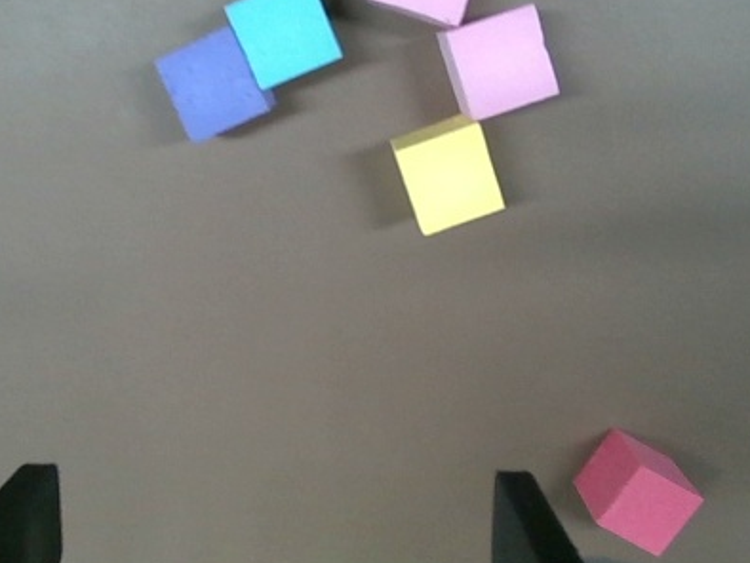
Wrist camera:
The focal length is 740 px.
If the blue cube at (282, 23) were shoved sideways into the matte yellow foam cube at (446, 166), which side of the blue cube at (282, 23) would take the hit, left or right, as the camera sees it?
Right
Which side of the matte yellow foam cube at (446, 166), right or left, should a spoon go if it must sit between the matte yellow foam cube at (446, 166) and the blue cube at (282, 23) in the picture?
Left
Trimming the image upward from its lower edge, which of the matte yellow foam cube at (446, 166) or the blue cube at (282, 23) is the last to be trimmed off?
The blue cube
Using the usual image convention with the origin at the top-left corner, which has a smaller row index: the blue cube at (282, 23) or the matte yellow foam cube at (446, 166)?
The blue cube
